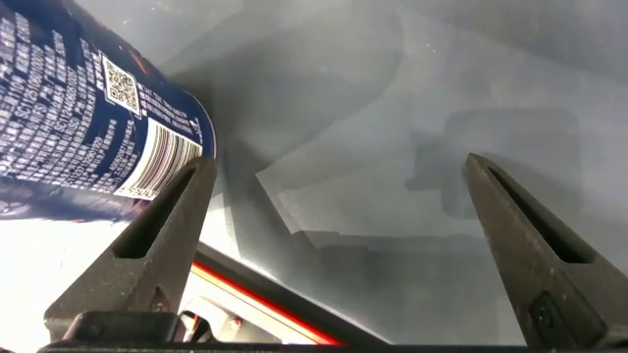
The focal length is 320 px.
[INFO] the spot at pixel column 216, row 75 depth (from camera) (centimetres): 15.1
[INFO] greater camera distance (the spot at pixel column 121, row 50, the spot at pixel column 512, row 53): spot at pixel column 512, row 53
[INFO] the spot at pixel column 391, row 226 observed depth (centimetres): 13.0
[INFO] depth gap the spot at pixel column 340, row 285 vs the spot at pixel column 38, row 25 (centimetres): 6.0
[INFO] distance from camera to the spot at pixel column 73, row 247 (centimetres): 15.9
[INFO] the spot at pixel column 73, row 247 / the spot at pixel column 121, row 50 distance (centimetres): 11.5
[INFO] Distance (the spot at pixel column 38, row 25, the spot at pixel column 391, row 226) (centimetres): 12.0
